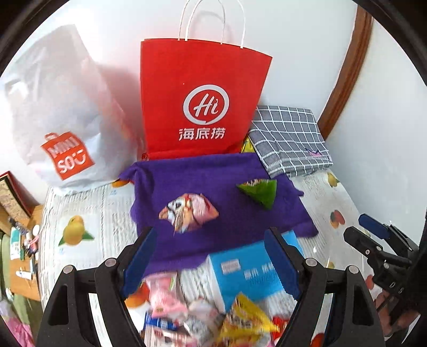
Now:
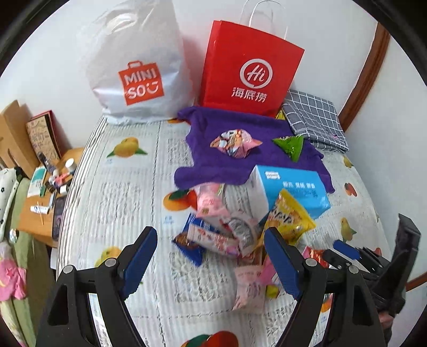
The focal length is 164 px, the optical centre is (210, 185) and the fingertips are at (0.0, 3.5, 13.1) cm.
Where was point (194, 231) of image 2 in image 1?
[151, 334]
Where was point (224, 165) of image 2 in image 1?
[176, 247]
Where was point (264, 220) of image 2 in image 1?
[222, 318]
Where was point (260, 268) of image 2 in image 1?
out of view
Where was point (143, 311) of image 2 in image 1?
out of view
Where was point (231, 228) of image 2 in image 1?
[187, 330]
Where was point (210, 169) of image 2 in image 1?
[159, 263]
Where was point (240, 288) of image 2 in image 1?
out of view
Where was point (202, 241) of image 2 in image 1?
[159, 345]
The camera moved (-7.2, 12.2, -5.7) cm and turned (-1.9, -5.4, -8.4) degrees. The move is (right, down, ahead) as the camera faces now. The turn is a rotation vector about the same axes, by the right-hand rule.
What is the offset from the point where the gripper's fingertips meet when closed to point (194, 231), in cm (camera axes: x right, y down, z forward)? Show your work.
In image 1: (151, 334)
Lens distortion: too large to triangulate
Depth: about 20.8 cm
Right of the camera = (x - centre x) * depth / focal length = (194 - 210) * 20.8 / 164 = -2.0 cm
Down from the camera = (y - centre y) * depth / focal length = (231 - 185) * 20.8 / 164 = 5.8 cm
Offset = (right, down, depth) - fingertips = (-2.0, 5.8, 20.8) - (0.0, 3.5, 13.1) = (-2.0, 2.3, 7.7) cm
Between the fingers? no
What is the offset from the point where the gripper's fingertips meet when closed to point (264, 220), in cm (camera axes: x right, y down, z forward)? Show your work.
In image 1: (222, 318)
Lens distortion: too large to triangulate
Depth: about 24.2 cm
Right of the camera: about 8.4 cm
Down from the camera: about 5.4 cm
Offset = (right, down, depth) - fingertips = (8.4, 5.4, 24.2) - (0.0, 3.5, 13.1) = (8.4, 1.9, 11.1) cm
Between the fingers? no
